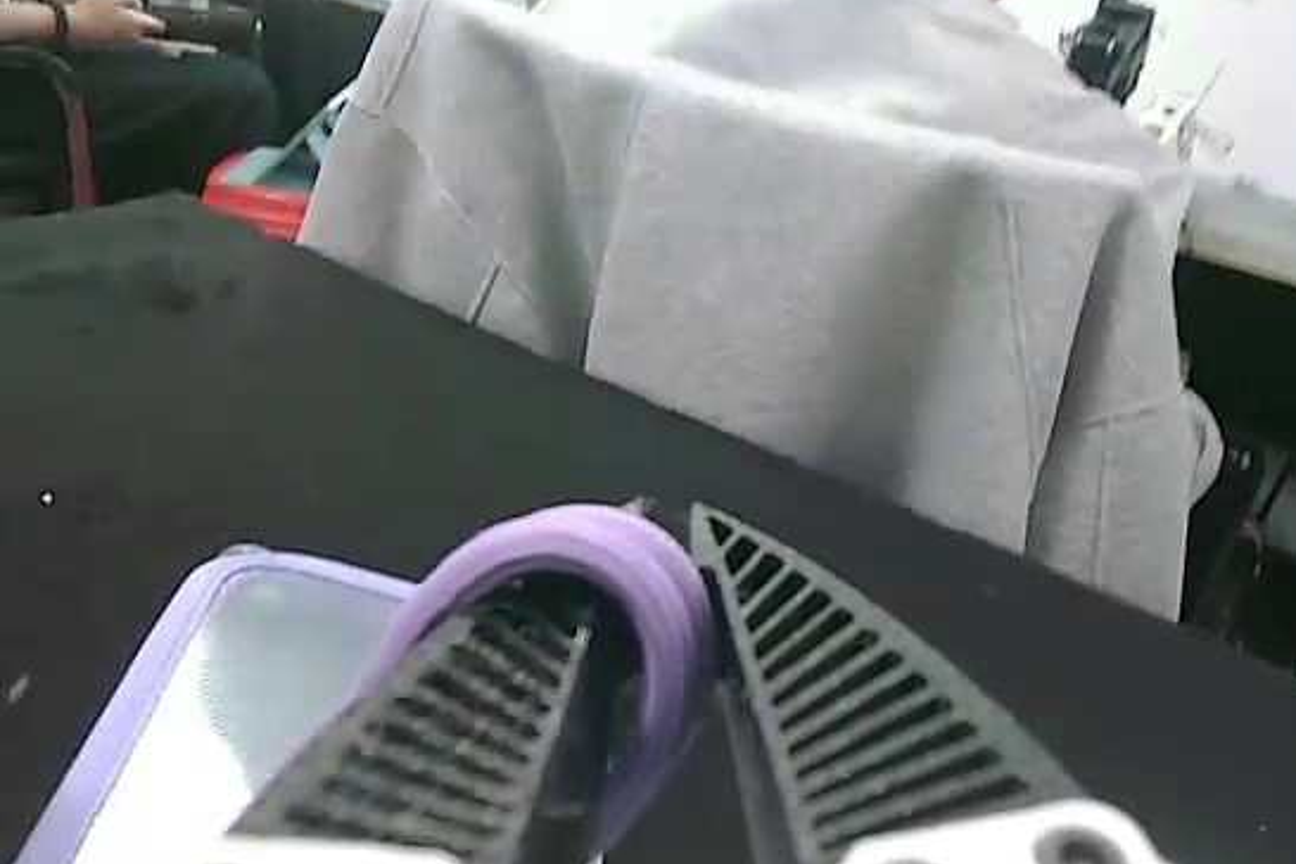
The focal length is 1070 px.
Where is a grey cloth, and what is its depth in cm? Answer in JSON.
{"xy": [926, 314], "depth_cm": 54.3}
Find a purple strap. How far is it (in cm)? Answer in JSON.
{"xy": [608, 547], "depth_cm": 11.4}
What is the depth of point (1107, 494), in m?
0.56
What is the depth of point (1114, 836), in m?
0.08
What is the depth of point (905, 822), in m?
0.08
